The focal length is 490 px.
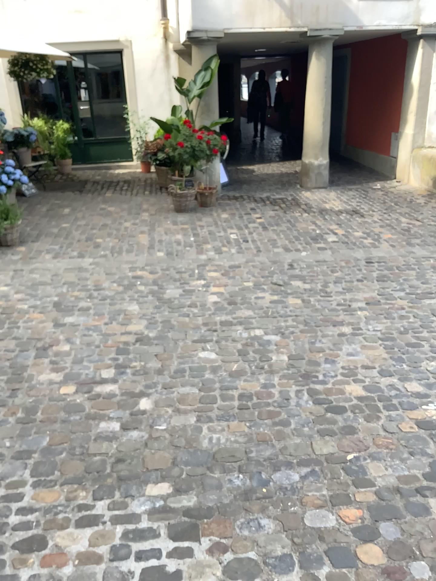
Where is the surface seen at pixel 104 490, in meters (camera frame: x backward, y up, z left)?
(-1.96, -0.83, 0.45)

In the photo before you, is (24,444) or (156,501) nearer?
(156,501)

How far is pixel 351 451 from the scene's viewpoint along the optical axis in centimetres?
218

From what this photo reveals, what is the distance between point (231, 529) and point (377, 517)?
0.56 m

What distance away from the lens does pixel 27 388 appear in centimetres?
262

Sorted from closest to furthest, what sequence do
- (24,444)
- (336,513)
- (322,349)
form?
(336,513) → (24,444) → (322,349)

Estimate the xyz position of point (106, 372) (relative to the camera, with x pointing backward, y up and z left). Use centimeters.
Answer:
(-278, -50, 63)

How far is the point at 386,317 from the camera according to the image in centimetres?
349

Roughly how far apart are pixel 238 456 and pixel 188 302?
5.65 ft

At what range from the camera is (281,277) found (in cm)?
423

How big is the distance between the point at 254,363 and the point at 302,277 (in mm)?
1532

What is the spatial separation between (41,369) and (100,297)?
1.08m

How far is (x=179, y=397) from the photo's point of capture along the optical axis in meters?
2.57

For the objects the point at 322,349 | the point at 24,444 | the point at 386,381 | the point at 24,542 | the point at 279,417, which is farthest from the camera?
the point at 322,349

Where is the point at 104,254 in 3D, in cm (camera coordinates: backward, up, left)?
(-479, 29, 110)

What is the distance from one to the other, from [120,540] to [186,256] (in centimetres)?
320

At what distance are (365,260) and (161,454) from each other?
10.3ft

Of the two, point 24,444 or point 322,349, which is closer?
point 24,444

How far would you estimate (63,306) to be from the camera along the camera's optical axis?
3619mm

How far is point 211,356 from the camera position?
2.98m

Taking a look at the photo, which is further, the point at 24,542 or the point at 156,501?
the point at 156,501

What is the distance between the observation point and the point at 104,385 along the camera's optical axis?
265cm

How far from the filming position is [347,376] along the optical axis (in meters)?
2.75
